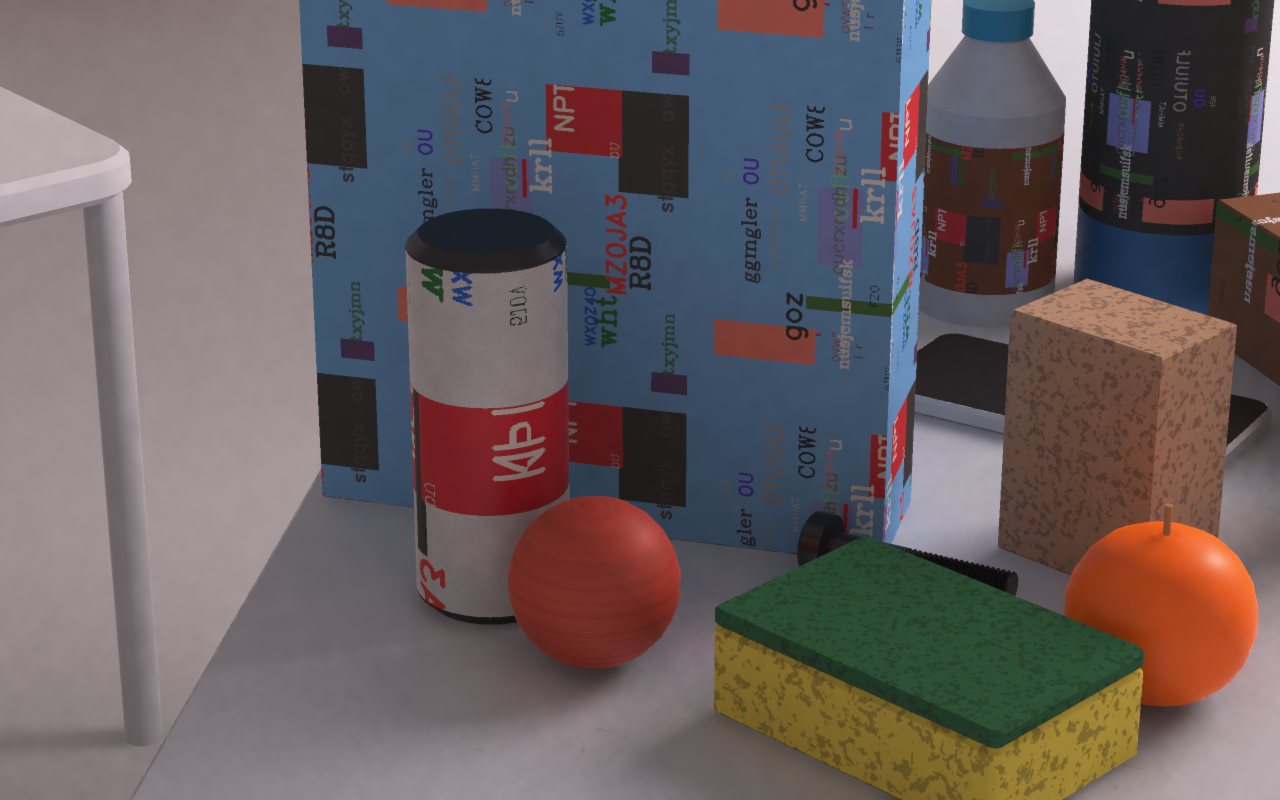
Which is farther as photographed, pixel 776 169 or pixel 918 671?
pixel 776 169

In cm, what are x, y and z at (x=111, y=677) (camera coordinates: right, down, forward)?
(-41.3, 21.7, 225.7)

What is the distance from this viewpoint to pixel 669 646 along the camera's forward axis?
0.967 meters

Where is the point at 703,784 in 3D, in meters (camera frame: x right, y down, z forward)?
(0.019, 0.118, 0.885)

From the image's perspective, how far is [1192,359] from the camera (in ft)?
3.194

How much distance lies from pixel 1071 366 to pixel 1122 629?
0.392 ft

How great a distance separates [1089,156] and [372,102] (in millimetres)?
367

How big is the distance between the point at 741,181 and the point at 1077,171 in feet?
1.575

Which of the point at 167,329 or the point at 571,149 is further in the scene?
the point at 167,329

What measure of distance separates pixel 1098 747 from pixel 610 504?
0.577 ft

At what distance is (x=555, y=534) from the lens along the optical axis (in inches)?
36.56

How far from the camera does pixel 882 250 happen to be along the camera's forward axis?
977mm

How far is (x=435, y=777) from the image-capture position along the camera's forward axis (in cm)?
88.9

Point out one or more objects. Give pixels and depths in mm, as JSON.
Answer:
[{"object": "box", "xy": [1110, 420], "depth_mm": 982}, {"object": "can", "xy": [484, 399], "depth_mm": 944}]

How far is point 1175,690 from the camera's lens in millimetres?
907

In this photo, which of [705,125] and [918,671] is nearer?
[918,671]

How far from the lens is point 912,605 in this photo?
2.990ft

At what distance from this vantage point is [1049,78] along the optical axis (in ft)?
3.974
